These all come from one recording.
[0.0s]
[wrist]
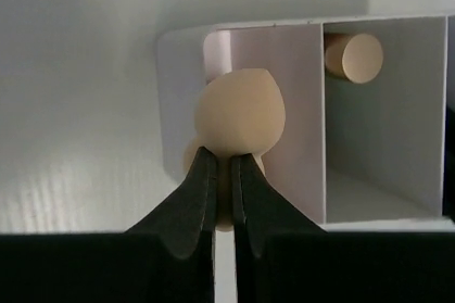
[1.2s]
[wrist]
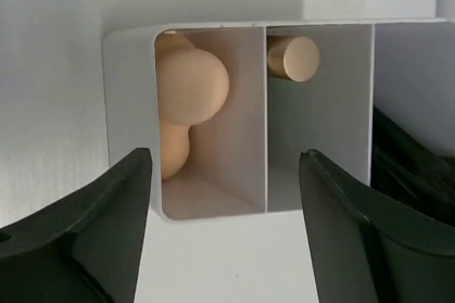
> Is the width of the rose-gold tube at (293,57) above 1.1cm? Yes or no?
Yes.
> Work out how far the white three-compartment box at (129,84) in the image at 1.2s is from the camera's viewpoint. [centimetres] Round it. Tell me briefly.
21cm, roughly.
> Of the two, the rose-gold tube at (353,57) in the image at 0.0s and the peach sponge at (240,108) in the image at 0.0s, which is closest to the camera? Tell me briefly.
Looks like the peach sponge.
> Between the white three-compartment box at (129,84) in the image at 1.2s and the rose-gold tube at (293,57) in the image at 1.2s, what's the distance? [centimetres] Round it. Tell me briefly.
Looks like 8cm.
